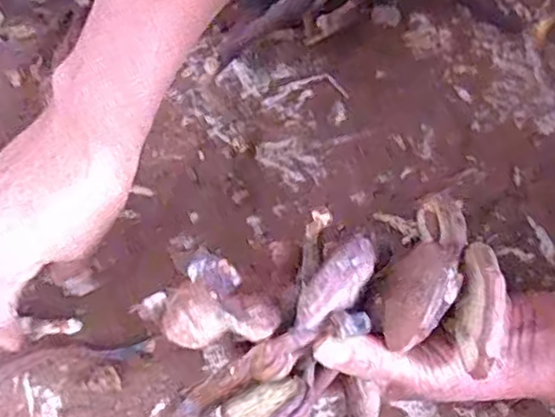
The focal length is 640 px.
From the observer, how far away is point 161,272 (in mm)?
417

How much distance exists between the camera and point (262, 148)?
43.7 cm

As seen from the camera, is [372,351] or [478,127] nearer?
[372,351]

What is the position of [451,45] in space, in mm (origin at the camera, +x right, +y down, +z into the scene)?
(125, -116, 452)

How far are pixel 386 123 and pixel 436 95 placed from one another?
42mm

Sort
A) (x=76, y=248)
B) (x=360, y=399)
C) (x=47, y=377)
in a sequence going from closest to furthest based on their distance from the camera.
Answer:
(x=360, y=399), (x=76, y=248), (x=47, y=377)

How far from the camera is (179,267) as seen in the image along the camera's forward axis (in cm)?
41.4

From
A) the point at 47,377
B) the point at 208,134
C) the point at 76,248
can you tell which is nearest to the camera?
the point at 76,248

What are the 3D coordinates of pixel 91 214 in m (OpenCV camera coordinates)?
(-0.090, 0.003, 0.328)

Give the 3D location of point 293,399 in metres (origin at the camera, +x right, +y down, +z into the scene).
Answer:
(0.007, 0.083, 0.279)

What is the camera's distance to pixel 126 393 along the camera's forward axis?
0.40 m

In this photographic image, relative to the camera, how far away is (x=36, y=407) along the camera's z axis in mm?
396

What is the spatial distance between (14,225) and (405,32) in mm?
287

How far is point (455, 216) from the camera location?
1.025 ft

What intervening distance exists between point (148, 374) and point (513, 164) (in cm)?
27.0

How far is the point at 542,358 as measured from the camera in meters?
0.31

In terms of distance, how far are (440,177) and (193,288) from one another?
201 millimetres

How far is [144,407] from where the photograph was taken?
39.2cm

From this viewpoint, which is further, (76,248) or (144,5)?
(76,248)

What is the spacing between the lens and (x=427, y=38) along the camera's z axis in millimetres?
455

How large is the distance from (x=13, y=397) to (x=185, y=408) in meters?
0.15

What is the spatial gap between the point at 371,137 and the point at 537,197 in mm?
118

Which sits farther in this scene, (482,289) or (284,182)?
(284,182)
